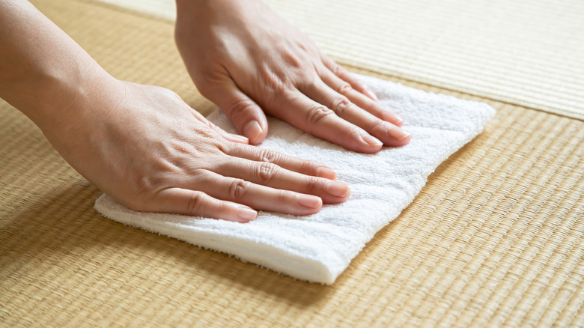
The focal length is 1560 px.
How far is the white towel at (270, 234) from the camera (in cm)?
93.5
